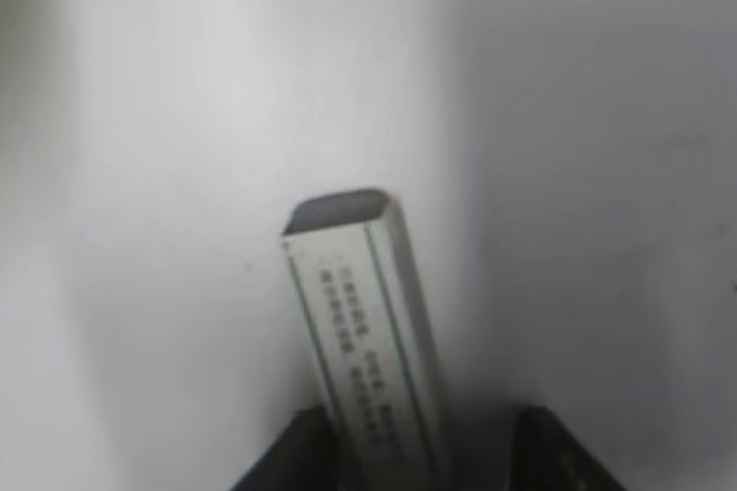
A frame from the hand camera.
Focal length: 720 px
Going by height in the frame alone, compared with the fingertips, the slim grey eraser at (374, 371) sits higher.
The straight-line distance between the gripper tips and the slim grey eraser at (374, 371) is 2 centimeters.
